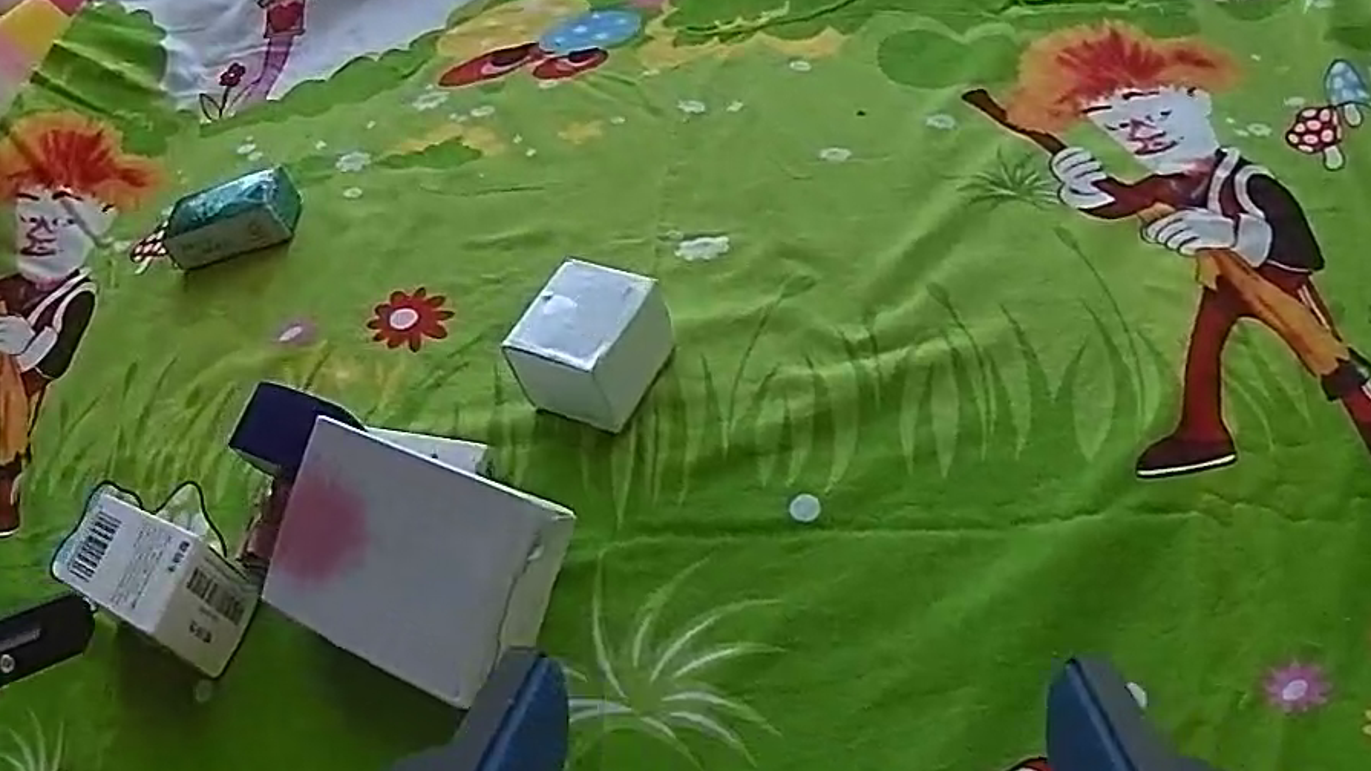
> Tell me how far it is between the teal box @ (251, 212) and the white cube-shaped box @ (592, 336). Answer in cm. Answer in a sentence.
The real-world distance between the teal box @ (251, 212) and the white cube-shaped box @ (592, 336) is approximately 21.9 centimeters.
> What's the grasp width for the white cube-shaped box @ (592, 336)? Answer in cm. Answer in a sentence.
A gripper closing on the white cube-shaped box @ (592, 336) needs an opening of about 5.1 centimeters.
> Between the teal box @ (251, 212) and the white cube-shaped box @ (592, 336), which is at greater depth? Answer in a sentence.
As for the teal box @ (251, 212) and the white cube-shaped box @ (592, 336), the farther away is the teal box.
